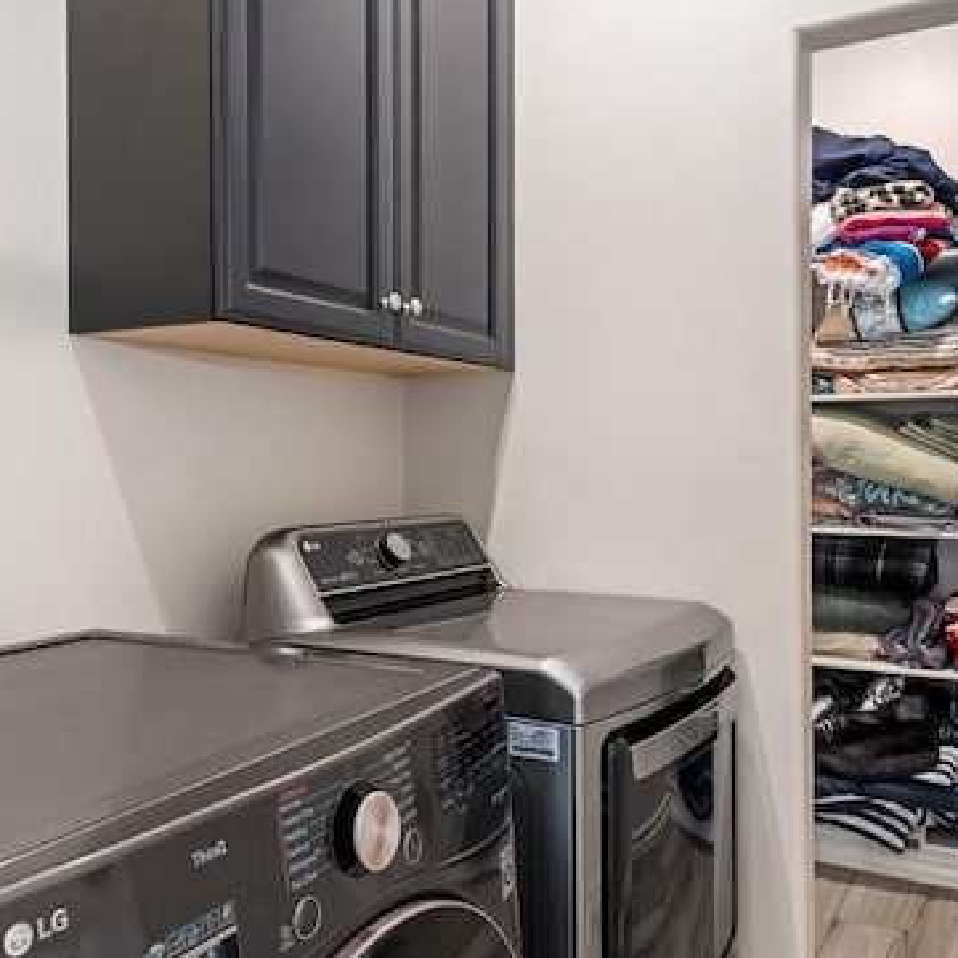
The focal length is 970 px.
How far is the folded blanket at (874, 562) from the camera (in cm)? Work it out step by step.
Endpoints: (811, 563), (938, 568)
Physical size ≈ 36.3 cm
Size in the image = √((938 - 811)² + (568 - 563)²) = 127 px
Depth = focal length · physical size / size in the image = 970 · 36.3 / 127 = 277.3 cm
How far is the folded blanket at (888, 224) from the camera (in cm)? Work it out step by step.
Endpoints: (837, 227), (954, 225)
Physical size ≈ 31.5 cm
Size in the image = √((954 - 837)² + (227 - 225)²) = 117 px
Depth = focal length · physical size / size in the image = 970 · 31.5 / 117 = 261.2 cm
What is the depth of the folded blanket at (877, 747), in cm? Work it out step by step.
Endpoints: (814, 750), (938, 750)
Physical size ≈ 34.7 cm
Size in the image = 938 - 814 = 124 px
Depth = focal length · physical size / size in the image = 970 · 34.7 / 124 = 271.4 cm
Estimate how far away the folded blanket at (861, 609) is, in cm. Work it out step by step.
Endpoints: (812, 606), (909, 618)
Physical size ≈ 28.5 cm
Size in the image = √((909 - 812)² + (618 - 606)²) = 98 px
Depth = focal length · physical size / size in the image = 970 · 28.5 / 98 = 282.1 cm
